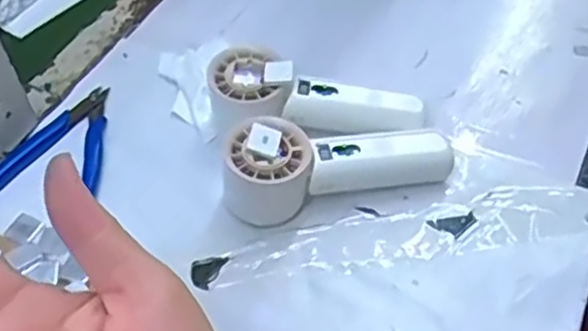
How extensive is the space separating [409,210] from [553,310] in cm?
11.4

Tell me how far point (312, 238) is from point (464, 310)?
0.11 metres

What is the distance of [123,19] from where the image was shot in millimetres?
621

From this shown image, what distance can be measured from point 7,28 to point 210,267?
33.5 cm

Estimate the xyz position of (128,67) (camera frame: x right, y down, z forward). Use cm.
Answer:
(-13.8, -8.2, 57.5)

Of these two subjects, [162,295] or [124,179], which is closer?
[162,295]

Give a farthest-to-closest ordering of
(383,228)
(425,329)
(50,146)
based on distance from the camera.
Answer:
(50,146), (383,228), (425,329)

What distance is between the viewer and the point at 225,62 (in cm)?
50.2

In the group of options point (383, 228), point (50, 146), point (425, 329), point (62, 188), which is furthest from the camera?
point (50, 146)

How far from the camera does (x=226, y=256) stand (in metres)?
0.46

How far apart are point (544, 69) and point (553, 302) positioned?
22.0cm

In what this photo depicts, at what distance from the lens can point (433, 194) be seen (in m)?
0.49

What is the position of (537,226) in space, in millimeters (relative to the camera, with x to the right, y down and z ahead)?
(165, 41, 469)

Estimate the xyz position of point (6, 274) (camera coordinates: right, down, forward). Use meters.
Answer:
(-0.106, 0.040, 0.253)

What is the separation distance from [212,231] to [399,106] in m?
0.16

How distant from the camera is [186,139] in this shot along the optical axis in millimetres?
523

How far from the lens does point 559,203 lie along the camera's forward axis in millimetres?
483

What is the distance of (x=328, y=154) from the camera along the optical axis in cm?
46.3

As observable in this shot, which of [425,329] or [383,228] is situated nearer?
[425,329]

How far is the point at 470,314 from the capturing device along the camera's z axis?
1.396ft

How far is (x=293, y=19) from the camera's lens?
0.62m

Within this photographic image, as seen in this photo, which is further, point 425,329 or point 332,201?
point 332,201

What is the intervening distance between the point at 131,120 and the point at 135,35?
10.6cm
